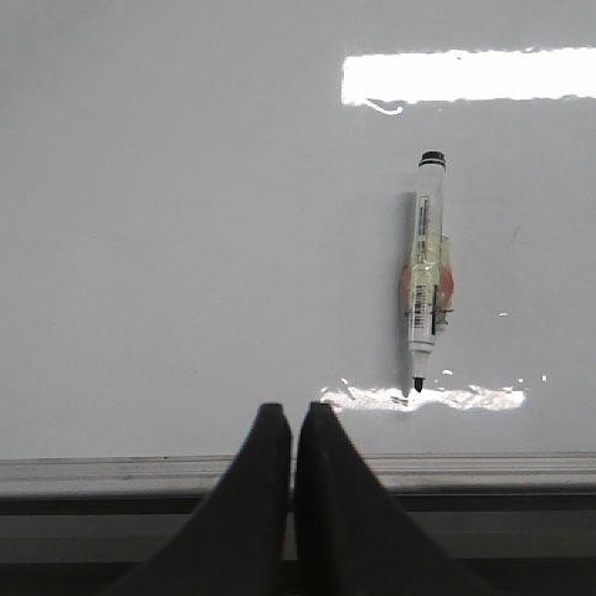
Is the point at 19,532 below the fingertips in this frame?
yes

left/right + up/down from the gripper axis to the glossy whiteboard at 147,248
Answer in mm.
left: 84 millimetres, then down: 42 millimetres

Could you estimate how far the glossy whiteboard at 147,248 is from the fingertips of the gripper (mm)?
approx. 265 millimetres

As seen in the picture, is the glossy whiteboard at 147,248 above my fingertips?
yes

